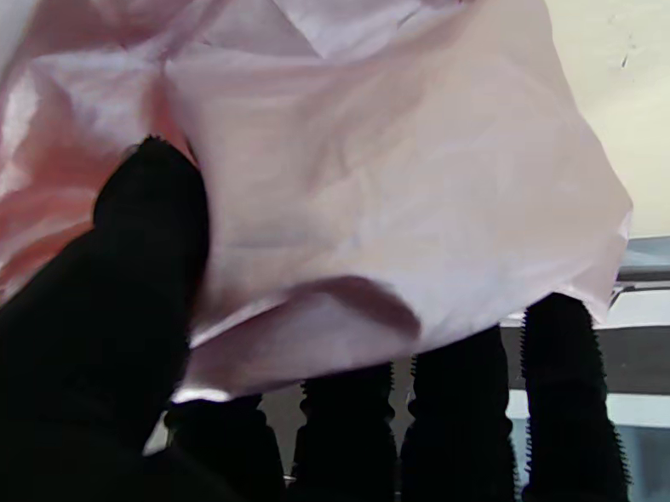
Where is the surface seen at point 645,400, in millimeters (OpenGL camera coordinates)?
(285, -137, -405)

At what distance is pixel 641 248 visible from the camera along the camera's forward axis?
0.436 m

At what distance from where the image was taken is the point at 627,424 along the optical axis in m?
0.406

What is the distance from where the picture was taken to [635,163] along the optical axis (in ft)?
0.932

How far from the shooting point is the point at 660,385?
1.324 ft

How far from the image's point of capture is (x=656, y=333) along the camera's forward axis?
16.41 inches

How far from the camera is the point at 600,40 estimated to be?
0.596ft

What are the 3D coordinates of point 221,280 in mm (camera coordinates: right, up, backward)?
(-22, -6, -94)

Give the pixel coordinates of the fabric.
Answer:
(357, 169)

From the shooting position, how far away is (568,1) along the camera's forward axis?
0.164m

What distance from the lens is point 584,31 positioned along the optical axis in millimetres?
177
